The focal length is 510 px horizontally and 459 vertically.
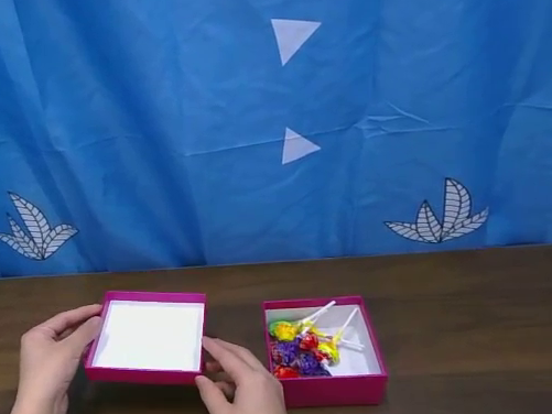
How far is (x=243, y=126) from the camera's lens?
588mm

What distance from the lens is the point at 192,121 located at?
22.55 inches

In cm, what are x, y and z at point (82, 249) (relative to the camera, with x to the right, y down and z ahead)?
(-28.5, 7.1, 71.4)

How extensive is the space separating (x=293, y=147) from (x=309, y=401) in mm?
321

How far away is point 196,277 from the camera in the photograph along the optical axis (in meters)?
0.754

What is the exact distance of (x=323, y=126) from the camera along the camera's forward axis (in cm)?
62.9

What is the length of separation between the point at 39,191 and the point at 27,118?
0.141 metres

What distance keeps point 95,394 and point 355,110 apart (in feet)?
1.579

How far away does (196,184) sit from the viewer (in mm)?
635

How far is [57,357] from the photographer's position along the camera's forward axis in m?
0.472

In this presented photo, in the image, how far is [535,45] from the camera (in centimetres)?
61.4

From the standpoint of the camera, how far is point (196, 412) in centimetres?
55.2

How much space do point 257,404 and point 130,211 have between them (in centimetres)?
34.1

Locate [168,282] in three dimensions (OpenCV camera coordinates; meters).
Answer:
(-0.162, 0.128, 0.751)

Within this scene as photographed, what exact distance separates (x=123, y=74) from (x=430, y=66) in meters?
0.336

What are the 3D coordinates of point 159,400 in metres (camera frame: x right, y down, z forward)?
(-0.131, 0.245, 0.559)

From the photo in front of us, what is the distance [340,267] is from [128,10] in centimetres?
48.8

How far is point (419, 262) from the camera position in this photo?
2.555 feet
